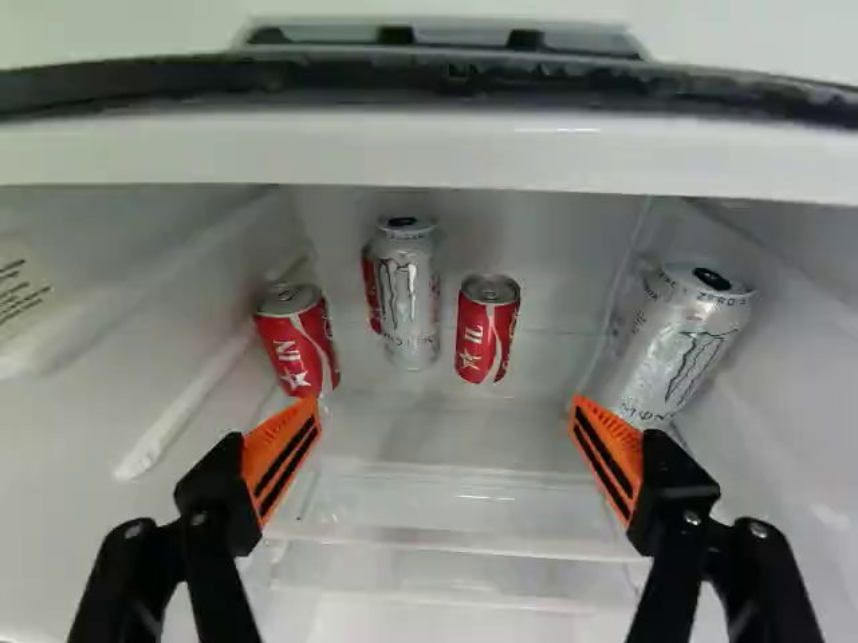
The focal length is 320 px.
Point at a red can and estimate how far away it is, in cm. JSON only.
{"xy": [489, 298], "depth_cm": 28.2}
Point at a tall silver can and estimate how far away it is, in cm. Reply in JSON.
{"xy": [680, 314], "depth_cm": 20.5}
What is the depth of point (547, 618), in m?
0.324
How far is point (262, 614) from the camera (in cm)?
32.5
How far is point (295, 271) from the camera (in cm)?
34.7
